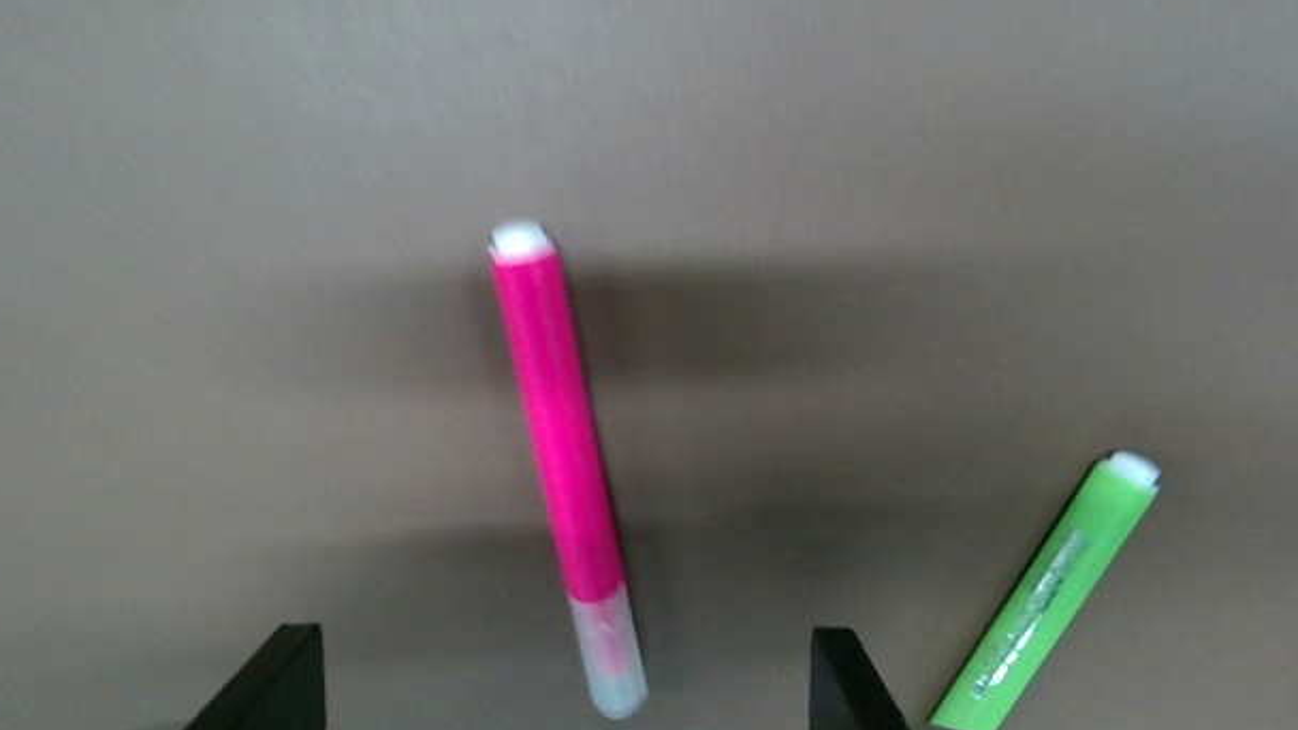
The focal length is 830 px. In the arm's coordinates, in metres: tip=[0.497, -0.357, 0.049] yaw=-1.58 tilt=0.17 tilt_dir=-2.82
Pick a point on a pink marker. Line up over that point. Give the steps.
Pink marker: pixel (564, 464)
Spot straight below the gripper: (570, 532)
Offset right in the image ≈ 0.000 m
Offset up in the image ≈ 0.019 m
Image right, in the arm's axes = (cos(yaw), sin(yaw)) = (cos(-1.58), sin(-1.58)) = (-0.009, -1.000)
Image up, in the arm's axes = (-sin(yaw), cos(yaw)) = (1.000, -0.009)
Move = offset right * image right + offset up * image up = 0.000 * (-0.009, -1.000) + 0.019 * (1.000, -0.009) = (0.019, 0.000) m
Target = tip + move = (0.497, -0.357) + (0.019, 0.000) = (0.516, -0.357) m
Length of the move = sqrt(0.019^2 + 0.000^2) = 0.019 m
Lined up before moving (within 0.02 m)? 0.019 < 0.02, so yes
